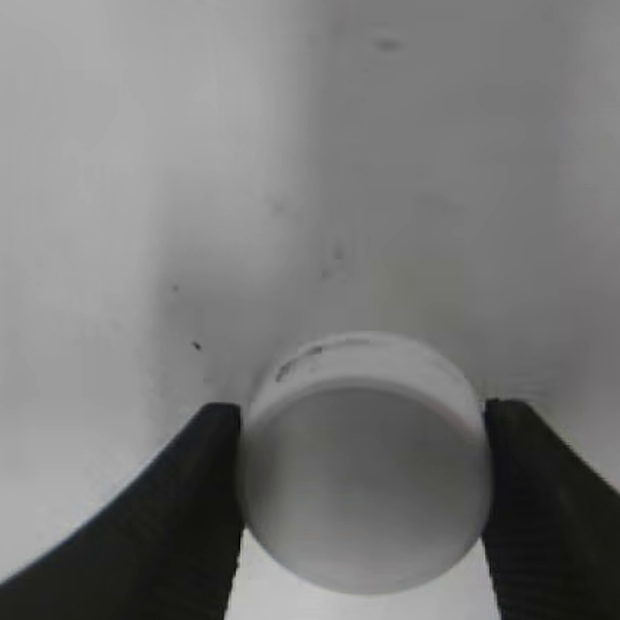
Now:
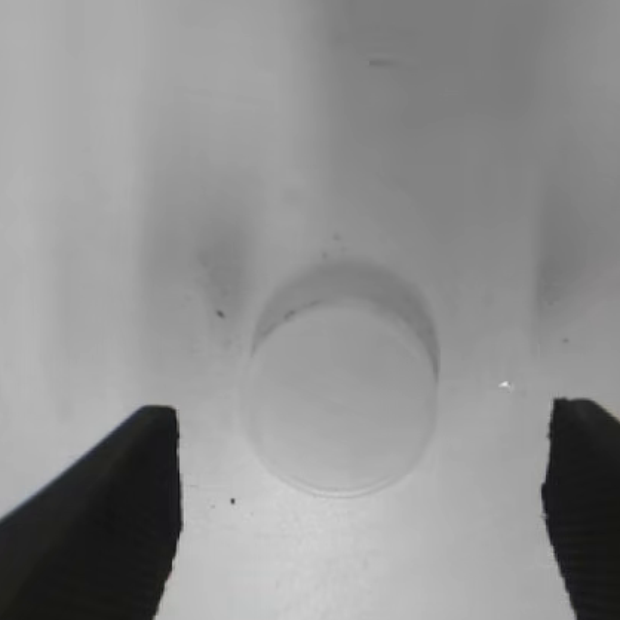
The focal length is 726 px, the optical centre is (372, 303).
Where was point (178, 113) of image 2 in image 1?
[142, 104]
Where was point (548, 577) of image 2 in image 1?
out of view
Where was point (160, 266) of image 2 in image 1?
[124, 289]
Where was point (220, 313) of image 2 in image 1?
[196, 345]
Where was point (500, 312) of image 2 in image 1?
[536, 343]
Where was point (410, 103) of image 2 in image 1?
[425, 89]
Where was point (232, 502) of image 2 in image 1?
hidden
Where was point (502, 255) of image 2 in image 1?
[538, 275]
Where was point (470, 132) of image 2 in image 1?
[500, 125]
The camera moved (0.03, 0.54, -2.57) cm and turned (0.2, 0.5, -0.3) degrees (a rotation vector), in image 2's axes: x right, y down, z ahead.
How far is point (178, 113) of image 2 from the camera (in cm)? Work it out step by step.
In image 1: (142, 104)
Lens distortion: small
Corrected for the turn = (142, 104) rotated by (-0.2, -0.5, 0.3) degrees = (136, 105)
Parallax in x = 136 - 178 = -42 px
Pixels from centre = 136 - 372 = -236 px
Depth = (focal length * move right - pixels from centre * move ahead) / parallax = (726 * 0.03 - (-236) * (-2.57)) / (-42) = (21.78 - 606.52) / (-42) = -584.74 / (-42) = 13.9 cm
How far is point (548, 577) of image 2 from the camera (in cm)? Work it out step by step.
In image 1: out of view, so can't triangulate
Depth ~ 16.1 cm
